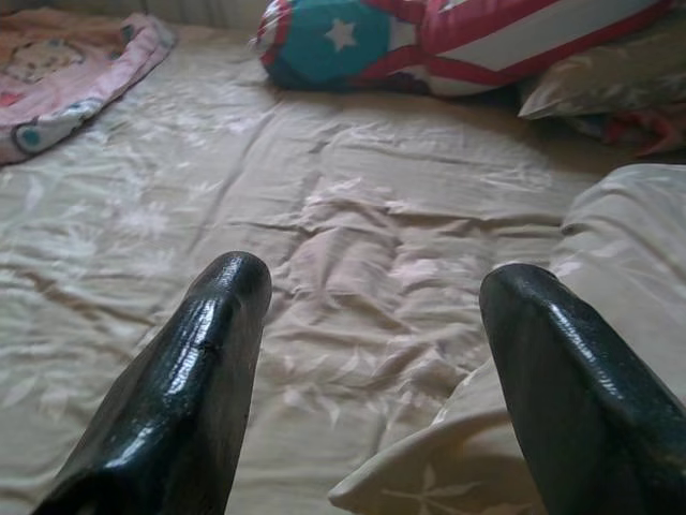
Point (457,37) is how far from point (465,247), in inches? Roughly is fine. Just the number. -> 20
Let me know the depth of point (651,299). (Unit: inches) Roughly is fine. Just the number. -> 17
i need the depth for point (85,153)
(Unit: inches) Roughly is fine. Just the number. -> 32
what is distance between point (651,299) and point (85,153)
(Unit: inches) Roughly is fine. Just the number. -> 36
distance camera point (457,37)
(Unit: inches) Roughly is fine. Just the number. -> 35
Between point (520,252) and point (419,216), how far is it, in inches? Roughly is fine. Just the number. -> 7
